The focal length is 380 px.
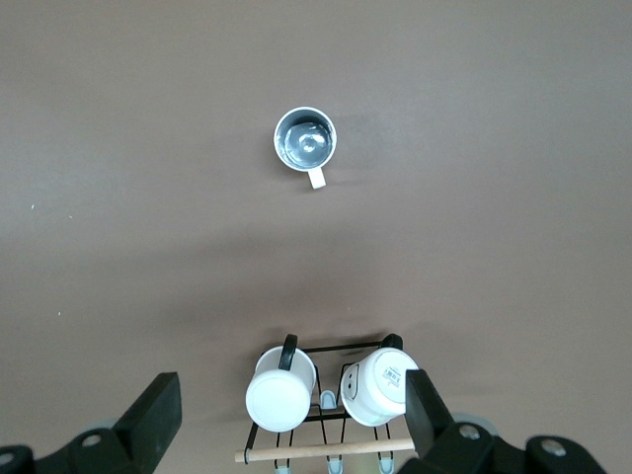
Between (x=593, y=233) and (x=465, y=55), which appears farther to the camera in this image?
(x=593, y=233)

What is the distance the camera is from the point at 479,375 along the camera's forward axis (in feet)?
2.10

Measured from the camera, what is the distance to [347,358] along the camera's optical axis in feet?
2.11

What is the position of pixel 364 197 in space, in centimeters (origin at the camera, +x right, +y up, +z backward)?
(7.2, 6.3, -59.7)

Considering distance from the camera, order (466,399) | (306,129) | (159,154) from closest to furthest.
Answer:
(306,129)
(159,154)
(466,399)

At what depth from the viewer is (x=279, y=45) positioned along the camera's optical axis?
56.2 centimetres

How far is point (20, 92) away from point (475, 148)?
703 mm

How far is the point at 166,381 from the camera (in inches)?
5.46

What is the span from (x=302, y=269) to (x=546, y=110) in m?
0.44

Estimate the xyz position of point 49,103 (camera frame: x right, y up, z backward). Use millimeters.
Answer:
(-414, 209, -584)

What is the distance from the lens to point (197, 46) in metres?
0.56

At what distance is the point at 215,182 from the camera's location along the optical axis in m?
0.60

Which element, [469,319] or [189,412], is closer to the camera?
[469,319]

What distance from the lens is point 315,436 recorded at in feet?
2.16

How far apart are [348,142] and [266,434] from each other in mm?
503

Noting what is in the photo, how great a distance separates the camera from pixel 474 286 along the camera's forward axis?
0.62 m

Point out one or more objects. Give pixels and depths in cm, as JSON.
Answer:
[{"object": "cup", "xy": [303, 139], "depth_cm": 56.0}]

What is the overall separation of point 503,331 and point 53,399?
784 mm
